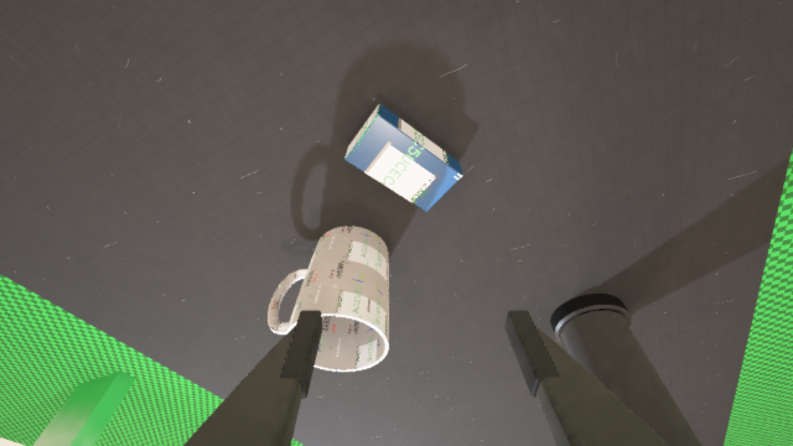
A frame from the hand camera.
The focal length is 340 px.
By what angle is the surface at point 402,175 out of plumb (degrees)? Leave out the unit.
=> 90
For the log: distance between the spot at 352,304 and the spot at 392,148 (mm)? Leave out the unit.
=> 129
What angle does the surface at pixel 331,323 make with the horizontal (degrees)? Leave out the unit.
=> 88
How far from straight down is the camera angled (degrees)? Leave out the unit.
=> 39
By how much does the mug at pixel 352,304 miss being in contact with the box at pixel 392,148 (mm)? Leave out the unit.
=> 66
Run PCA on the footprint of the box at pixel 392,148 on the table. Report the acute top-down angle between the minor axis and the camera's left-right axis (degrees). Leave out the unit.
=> 54
